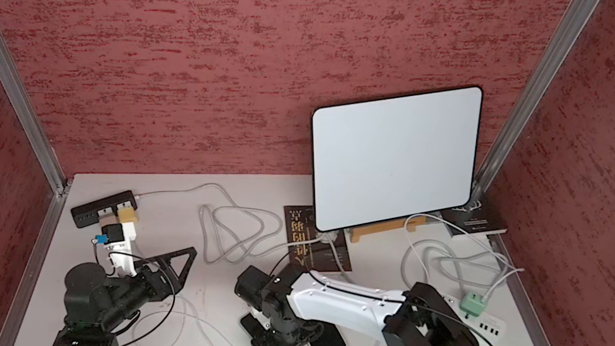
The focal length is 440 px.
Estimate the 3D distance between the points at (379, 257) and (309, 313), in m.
0.47
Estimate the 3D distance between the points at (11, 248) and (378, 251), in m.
0.88
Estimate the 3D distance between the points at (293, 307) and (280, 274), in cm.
6.6
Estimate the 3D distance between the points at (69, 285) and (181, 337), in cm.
37.6
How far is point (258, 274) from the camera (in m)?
0.79
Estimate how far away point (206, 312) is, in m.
0.98
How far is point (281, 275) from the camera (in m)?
0.72
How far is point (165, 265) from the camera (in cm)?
70.1
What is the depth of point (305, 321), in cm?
85.6
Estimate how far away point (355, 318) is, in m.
0.59
